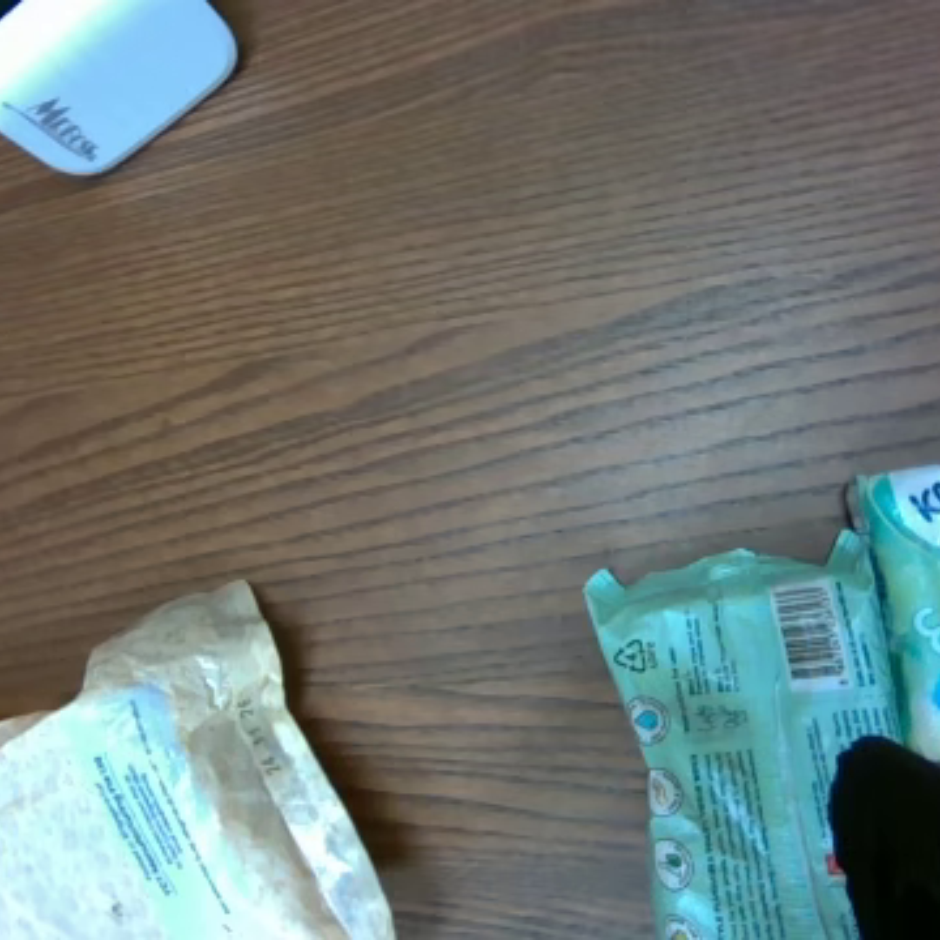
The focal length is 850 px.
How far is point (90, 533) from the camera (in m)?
0.331
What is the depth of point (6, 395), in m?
0.350
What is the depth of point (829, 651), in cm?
22.4
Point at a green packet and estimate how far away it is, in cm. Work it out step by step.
Pixel: (740, 638)
Edge pixels: (648, 768), (898, 728)
Span in the image = √((898 − 648)² + (768 − 728)²) = 253 px
True span ≈ 6.5 cm
Distance from the camera = focal length × true span ÷ span in the image = 850 × 6.5 ÷ 253 = 21.8 cm
